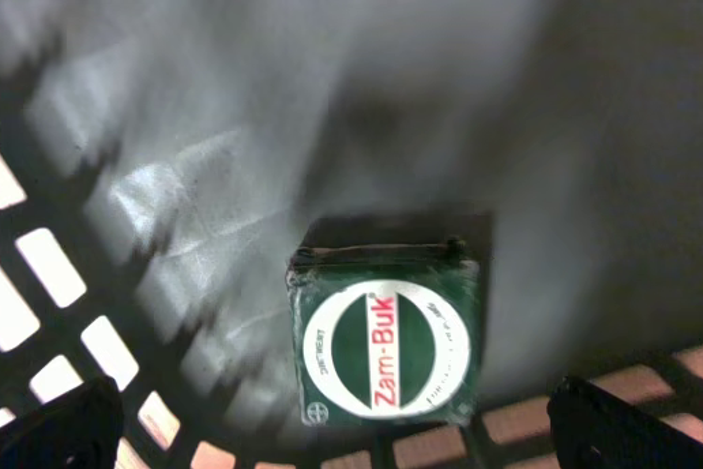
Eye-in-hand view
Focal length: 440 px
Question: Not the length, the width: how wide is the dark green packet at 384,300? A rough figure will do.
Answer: 6 centimeters.

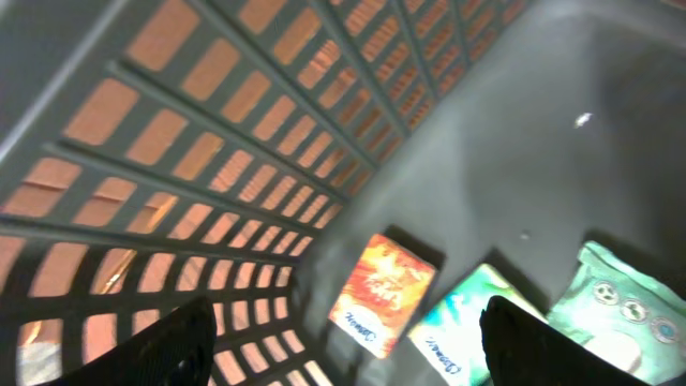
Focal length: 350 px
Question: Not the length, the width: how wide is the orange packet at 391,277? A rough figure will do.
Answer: 5 centimeters.

